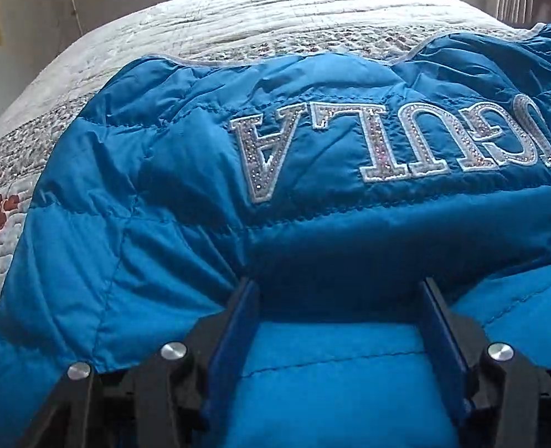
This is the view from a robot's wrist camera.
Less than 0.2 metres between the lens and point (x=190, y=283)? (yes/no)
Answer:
Yes.
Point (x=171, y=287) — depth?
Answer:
0.118 metres.
